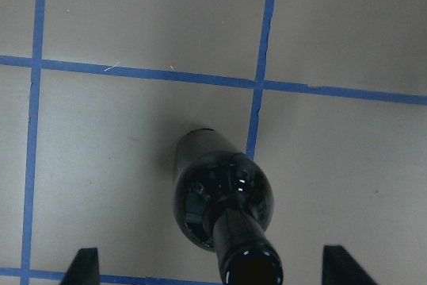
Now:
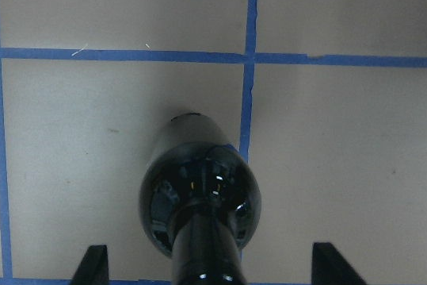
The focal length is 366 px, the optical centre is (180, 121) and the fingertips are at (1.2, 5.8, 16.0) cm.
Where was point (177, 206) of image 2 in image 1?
[210, 201]
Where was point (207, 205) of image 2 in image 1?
[235, 200]
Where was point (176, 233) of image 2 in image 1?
[214, 220]
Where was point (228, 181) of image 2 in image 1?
[249, 184]
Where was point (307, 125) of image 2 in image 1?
[304, 145]
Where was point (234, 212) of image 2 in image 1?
[256, 208]
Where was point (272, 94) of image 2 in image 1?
[276, 117]
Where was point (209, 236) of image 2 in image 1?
[242, 221]
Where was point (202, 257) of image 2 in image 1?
[240, 233]
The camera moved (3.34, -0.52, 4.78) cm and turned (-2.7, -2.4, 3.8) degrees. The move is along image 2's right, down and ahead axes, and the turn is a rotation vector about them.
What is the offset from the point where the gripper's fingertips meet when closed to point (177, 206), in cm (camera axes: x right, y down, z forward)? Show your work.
Match in image 1: (210, 201)
Lens distortion: small
Corrected for the turn = (210, 201) rotated by (2.7, 2.4, -3.8) degrees = (230, 181)
Disparity in x = 230 - 177 = 53 px
Pixels from centre = 230 - 180 = 50 px
Depth = (focal length × move right - pixels from centre × move ahead) / disparity = (366 × 3.34 - 50 × 4.78) / 53 = (1222.44 - 239) / 53 = 983.44 / 53 = 18.6 cm
Right of the camera = (x - centre x) × depth / focal length = (177 - 180) × 18.6 / 366 = -0.2 cm
Down from the camera = (y - centre y) × depth / focal length = (206 - 121) × 18.6 / 366 = 4.3 cm
From the fingertips = (right, down, depth) - fingertips = (-0.2, 4.3, 18.6) - (1.2, 5.8, 16.0) = (-1.4, -1.5, 2.6) cm
Would closing now pinch that exact spot? no
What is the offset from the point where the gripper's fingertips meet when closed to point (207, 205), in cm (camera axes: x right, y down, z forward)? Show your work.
Match in image 1: (235, 200)
Lens distortion: small
Corrected for the turn = (235, 200) rotated by (2.7, 2.4, -3.8) degrees = (255, 178)
Disparity in x = 255 - 207 = 48 px
Pixels from centre = 255 - 180 = 75 px
Depth = (focal length × move right - pixels from centre × move ahead) / disparity = (366 × 3.34 - 75 × 4.78) / 48 = (1222.44 - 358.5) / 48 = 863.94 / 48 = 18.0 cm
Right of the camera = (x - centre x) × depth / focal length = (207 - 180) × 18.0 / 366 = 1.3 cm
Down from the camera = (y - centre y) × depth / focal length = (205 - 121) × 18.0 / 366 = 4.1 cm
From the fingertips = (right, down, depth) - fingertips = (1.3, 4.1, 18.0) - (1.2, 5.8, 16.0) = (0.1, -1.7, 2.0) cm
Would closing now pinch that exact spot? no
